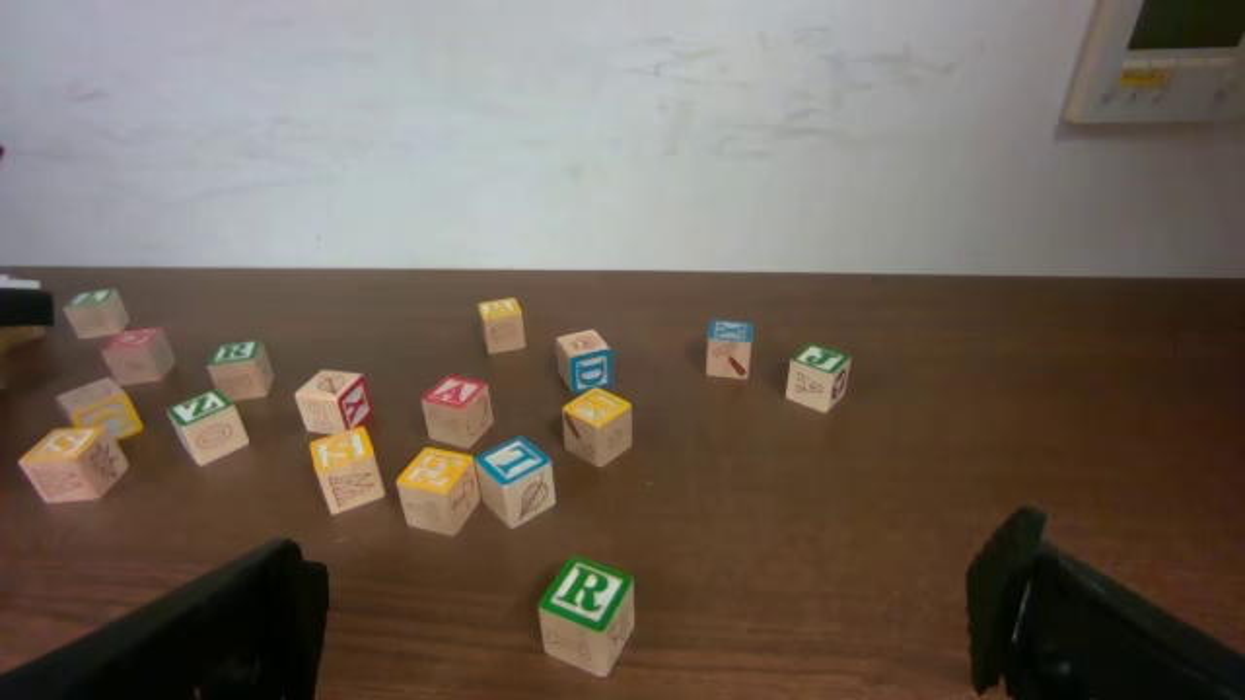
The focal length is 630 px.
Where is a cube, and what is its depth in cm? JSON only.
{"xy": [586, 611], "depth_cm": 25.1}
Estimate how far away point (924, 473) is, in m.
0.364
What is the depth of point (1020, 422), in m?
0.403
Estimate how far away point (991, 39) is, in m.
0.505
